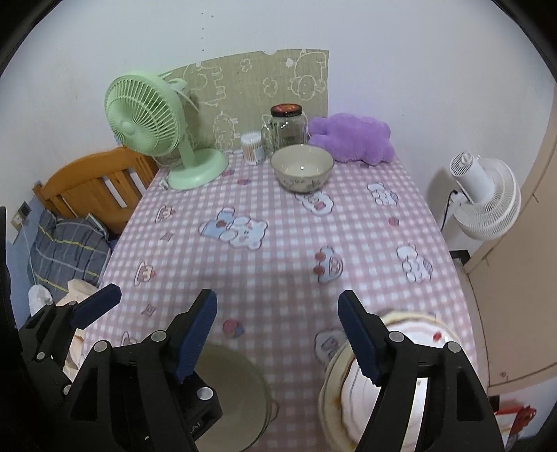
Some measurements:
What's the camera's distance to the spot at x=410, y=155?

561 millimetres

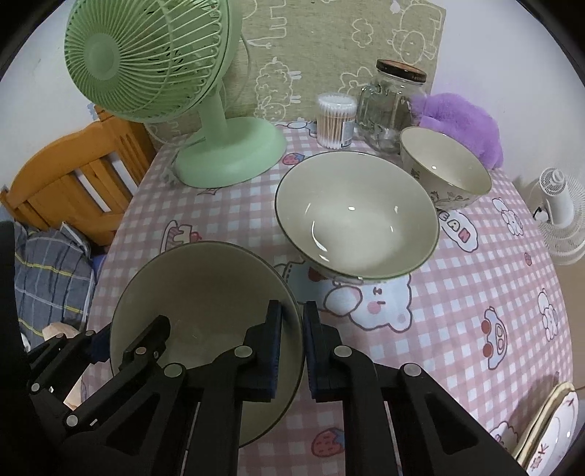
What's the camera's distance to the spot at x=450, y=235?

219 millimetres

